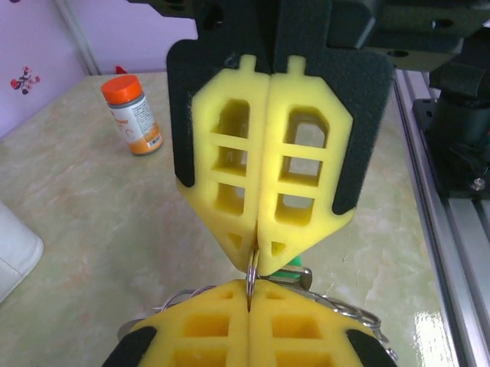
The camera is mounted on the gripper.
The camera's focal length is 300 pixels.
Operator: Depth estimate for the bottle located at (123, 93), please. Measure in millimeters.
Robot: The bottle located at (123, 93) sits 399 mm from the camera.
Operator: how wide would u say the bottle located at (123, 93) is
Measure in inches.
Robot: The bottle located at (123, 93) is roughly 2.0 in across.
